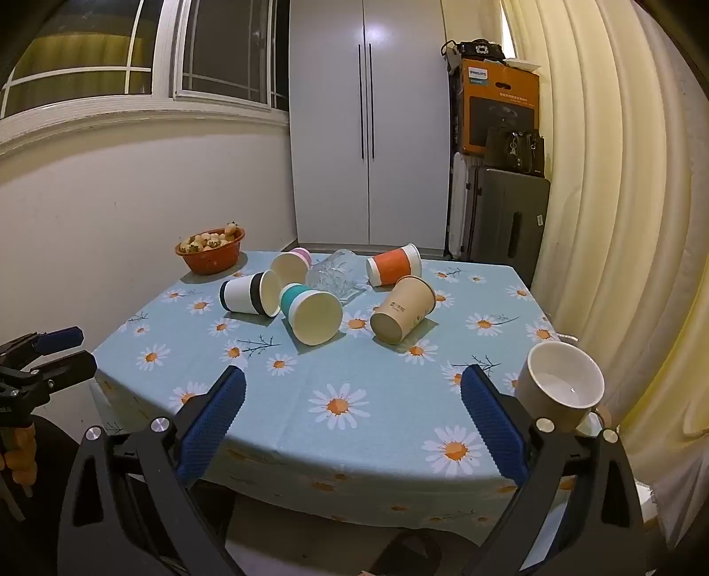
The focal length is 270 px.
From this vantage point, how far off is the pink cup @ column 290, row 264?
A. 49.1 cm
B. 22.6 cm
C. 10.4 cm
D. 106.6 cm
A
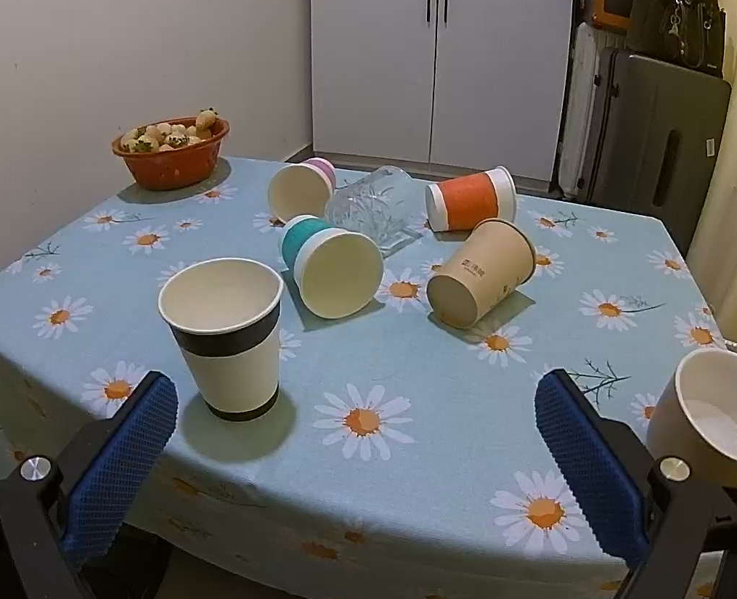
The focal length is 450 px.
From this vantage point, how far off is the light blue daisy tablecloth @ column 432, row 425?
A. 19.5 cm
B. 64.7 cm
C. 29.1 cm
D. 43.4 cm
C
